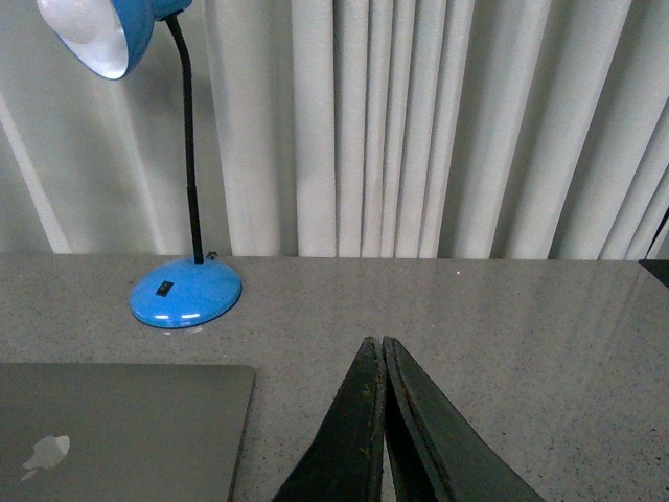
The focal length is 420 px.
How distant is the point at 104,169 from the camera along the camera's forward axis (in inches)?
24.23

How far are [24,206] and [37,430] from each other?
0.396 meters

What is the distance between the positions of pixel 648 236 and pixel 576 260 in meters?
0.106

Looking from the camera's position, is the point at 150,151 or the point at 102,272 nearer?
the point at 150,151

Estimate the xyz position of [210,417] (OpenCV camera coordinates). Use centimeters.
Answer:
(-11.2, 14.5, 37.1)

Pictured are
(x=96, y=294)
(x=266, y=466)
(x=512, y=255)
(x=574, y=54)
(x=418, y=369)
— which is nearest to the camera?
(x=418, y=369)

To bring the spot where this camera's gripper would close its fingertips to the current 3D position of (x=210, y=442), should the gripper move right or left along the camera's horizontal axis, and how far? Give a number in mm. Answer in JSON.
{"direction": "left", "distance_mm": 113}

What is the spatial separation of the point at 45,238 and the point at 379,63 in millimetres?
561

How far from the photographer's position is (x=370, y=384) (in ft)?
0.259

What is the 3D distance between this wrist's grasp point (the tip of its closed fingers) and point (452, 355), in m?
0.385

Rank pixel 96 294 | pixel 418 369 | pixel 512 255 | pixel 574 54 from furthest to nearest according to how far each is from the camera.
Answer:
pixel 512 255, pixel 96 294, pixel 574 54, pixel 418 369

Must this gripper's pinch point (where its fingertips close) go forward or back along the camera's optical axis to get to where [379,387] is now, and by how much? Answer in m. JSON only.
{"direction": "back", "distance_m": 0.021}

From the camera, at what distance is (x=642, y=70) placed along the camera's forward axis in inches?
19.31

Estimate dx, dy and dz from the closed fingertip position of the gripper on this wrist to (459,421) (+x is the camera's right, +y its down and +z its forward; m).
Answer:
(0.013, 0.006, -0.030)

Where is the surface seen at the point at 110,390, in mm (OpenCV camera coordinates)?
(-216, 129, 396)

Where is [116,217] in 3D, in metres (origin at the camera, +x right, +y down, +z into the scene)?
(-0.347, -0.063, 0.658)

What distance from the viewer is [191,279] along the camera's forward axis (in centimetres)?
52.9

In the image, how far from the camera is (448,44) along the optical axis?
1.535 feet

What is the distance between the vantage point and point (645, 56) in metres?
0.484

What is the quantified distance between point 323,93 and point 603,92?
36.5 centimetres

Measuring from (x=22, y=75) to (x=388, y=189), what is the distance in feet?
1.574

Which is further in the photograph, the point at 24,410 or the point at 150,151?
the point at 150,151

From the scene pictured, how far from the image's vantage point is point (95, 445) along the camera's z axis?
345 millimetres

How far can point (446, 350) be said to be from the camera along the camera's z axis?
462mm

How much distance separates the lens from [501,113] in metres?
0.520

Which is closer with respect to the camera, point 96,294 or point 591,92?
point 591,92

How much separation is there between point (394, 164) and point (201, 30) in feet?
0.933
